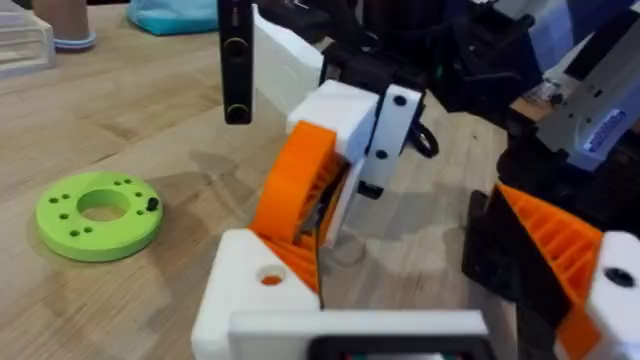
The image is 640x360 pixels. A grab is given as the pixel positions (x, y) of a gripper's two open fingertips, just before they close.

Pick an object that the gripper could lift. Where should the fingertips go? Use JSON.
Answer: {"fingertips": [[108, 217], [174, 214]]}

